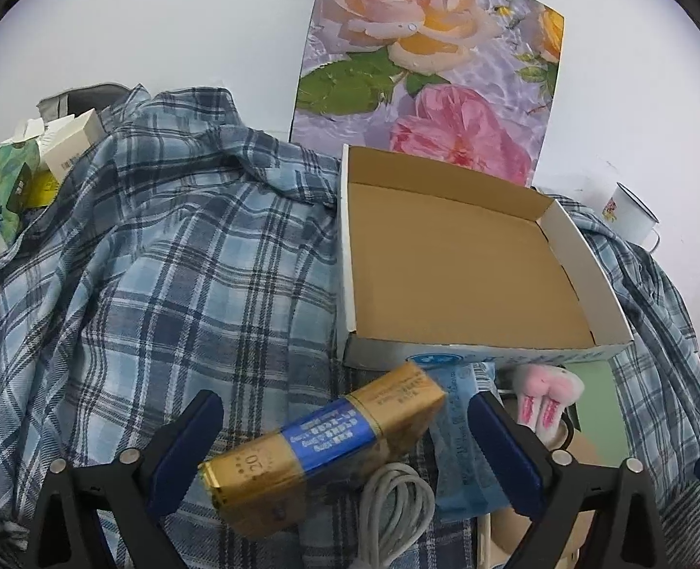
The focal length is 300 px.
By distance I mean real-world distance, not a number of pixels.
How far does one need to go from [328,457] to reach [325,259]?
0.485 feet

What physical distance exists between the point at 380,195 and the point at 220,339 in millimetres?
182

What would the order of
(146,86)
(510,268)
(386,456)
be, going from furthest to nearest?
(146,86) > (510,268) > (386,456)

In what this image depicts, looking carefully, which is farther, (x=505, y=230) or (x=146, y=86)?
(x=146, y=86)

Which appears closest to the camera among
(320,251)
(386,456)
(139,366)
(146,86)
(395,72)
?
(386,456)

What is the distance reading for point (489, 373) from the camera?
133mm

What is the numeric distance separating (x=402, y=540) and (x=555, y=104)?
544mm

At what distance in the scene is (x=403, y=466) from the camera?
4.41 inches

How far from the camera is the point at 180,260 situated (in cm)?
16.9

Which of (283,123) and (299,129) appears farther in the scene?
(283,123)

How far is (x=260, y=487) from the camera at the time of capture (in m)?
0.064

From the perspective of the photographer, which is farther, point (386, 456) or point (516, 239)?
point (516, 239)

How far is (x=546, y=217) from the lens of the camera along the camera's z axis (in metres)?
0.280

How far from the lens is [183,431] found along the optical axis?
0.238ft

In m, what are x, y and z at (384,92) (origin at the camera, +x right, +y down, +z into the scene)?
(0.037, -0.206, 0.272)

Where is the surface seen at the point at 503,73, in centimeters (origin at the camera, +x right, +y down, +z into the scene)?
(17.3, -24.4, 24.5)

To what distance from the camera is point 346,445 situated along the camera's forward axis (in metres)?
0.079

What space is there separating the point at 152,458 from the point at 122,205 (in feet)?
0.764

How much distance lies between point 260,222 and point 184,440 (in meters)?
0.175

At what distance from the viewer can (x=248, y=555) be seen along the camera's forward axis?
0.276 ft

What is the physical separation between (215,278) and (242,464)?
135 millimetres

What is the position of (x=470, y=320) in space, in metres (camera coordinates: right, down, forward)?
(0.082, 0.023, 0.190)

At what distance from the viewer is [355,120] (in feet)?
0.949
